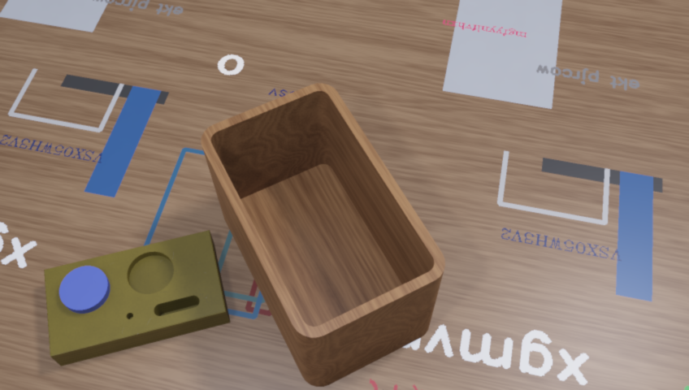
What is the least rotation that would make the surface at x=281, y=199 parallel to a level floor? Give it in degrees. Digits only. 0
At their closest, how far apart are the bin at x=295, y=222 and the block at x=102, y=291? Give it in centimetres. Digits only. 1.4
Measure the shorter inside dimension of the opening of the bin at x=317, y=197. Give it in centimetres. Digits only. 8.0
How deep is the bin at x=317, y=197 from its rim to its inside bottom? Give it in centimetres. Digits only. 8.6
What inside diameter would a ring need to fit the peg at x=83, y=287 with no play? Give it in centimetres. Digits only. 3.1
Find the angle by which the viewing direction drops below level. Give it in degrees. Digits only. 60
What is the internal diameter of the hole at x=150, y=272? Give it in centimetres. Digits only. 3.1
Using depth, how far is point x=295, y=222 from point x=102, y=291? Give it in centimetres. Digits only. 13.6
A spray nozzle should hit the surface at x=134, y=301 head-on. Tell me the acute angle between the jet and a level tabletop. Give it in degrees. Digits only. 90
